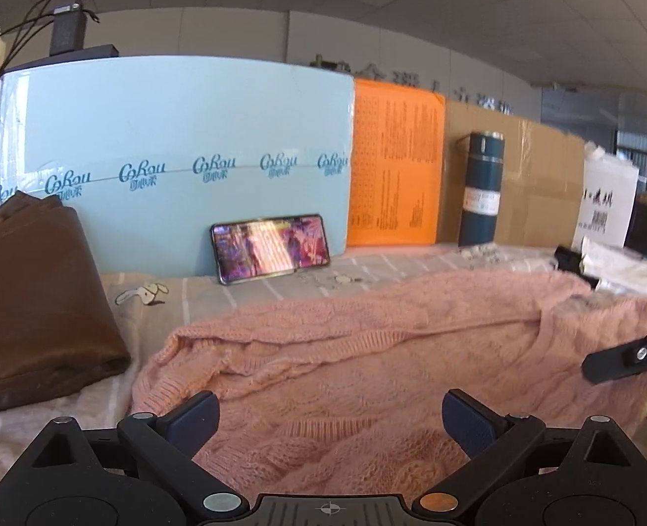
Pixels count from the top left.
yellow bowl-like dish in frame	No.
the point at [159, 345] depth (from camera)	26 cm.
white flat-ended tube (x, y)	Not in this picture.
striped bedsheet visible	Yes.
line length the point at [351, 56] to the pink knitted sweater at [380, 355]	441 cm.
